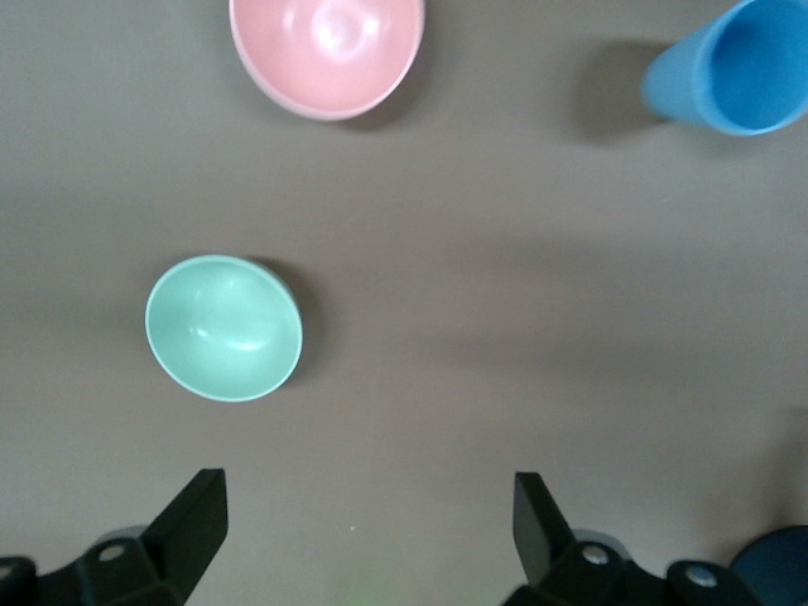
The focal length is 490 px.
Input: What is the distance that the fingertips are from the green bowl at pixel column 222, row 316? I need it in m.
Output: 0.350 meters
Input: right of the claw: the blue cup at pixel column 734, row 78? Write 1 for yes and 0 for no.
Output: 1
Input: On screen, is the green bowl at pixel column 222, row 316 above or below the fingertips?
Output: above
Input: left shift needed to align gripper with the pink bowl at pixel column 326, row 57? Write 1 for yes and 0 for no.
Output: 1
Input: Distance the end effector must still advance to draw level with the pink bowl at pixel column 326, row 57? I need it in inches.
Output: 9.8 inches
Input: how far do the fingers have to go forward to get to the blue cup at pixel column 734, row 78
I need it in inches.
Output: 9.3 inches
